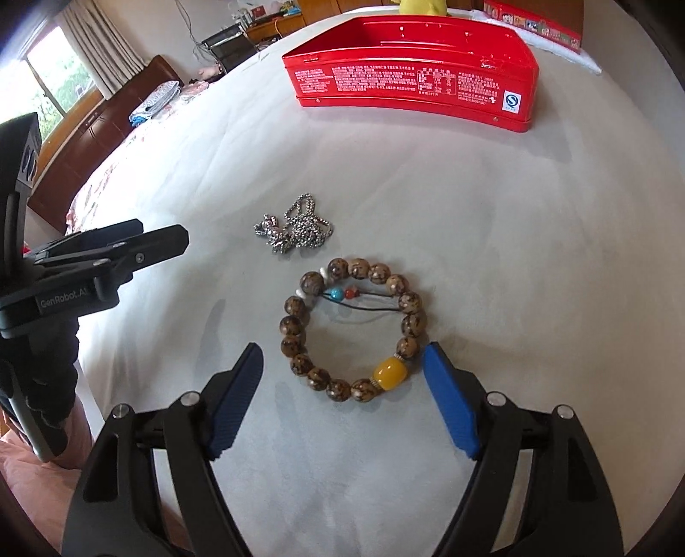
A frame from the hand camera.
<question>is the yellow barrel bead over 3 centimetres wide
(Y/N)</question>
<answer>N</answer>
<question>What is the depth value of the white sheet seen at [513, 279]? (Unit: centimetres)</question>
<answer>12.4 centimetres</answer>
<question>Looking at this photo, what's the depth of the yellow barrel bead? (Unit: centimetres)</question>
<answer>11.1 centimetres</answer>
